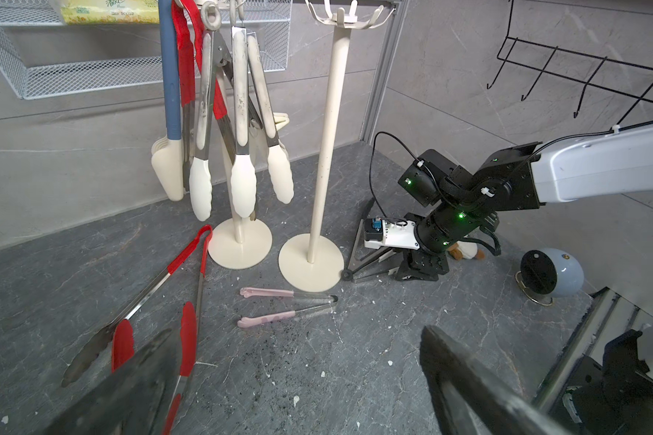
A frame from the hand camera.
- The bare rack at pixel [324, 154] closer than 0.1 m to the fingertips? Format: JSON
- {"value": false}
